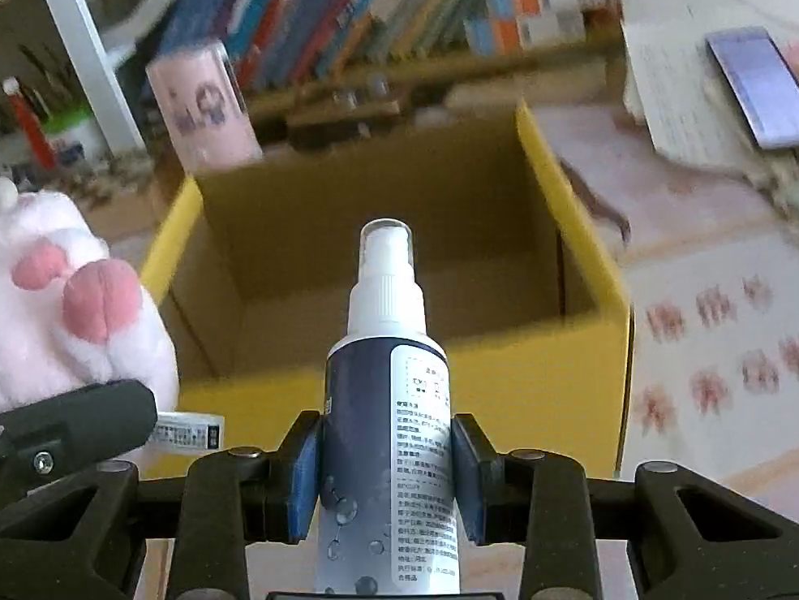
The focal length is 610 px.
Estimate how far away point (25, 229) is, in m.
0.14
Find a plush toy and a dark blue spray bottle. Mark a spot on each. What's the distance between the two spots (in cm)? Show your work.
Plush toy: pixel (24, 312), depth ≈ 12.8 cm
Dark blue spray bottle: pixel (385, 418), depth ≈ 12.2 cm
Difference across the image ≈ 8.9 cm
Depth difference = 12.8 − 12.2 = 0.6 cm
Total distance = √(difference across the image² + depth difference²) = √(8.9² + 0.6²) = 8.9 cm
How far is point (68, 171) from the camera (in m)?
0.77
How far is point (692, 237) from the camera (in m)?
0.41
